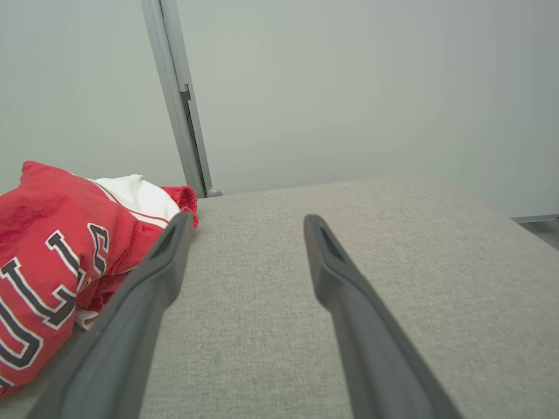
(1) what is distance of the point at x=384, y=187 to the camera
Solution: The depth is 410 mm.
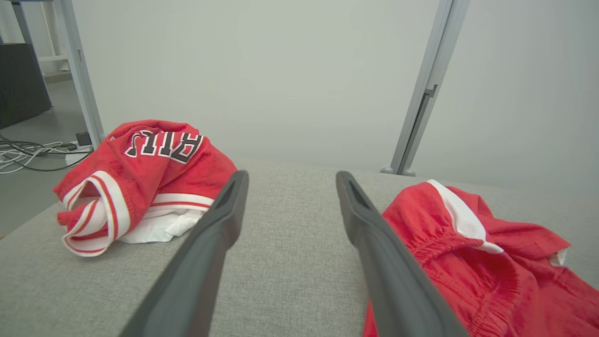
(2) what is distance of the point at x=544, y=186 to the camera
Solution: The depth is 689 mm.
